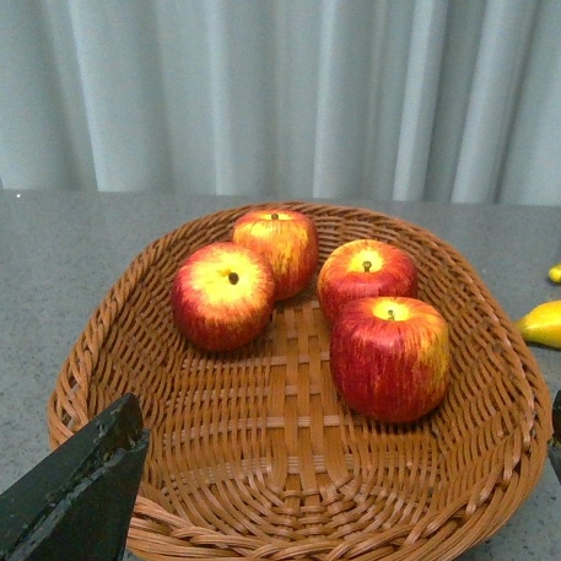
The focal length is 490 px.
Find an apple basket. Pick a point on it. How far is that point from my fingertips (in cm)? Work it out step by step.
Where the fingertips would meet: pixel (337, 398), depth: about 10.2 cm
Apple basket: pixel (271, 484), depth: about 24.7 cm
Forward = object depth - fingertip depth = 24.7 - 10.2 = 14.5 cm
Right of the fingertips: about -2.0 cm
Down from the fingertips: about 7.4 cm
Total distance = sqrt(forward^2 + right^2 + down^2) = sqrt(14.5^2 + (-2.0)^2 + 7.4^2) = 16.4 cm
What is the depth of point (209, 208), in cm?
62.6
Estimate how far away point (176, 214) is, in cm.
60.4
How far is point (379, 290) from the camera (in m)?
0.311
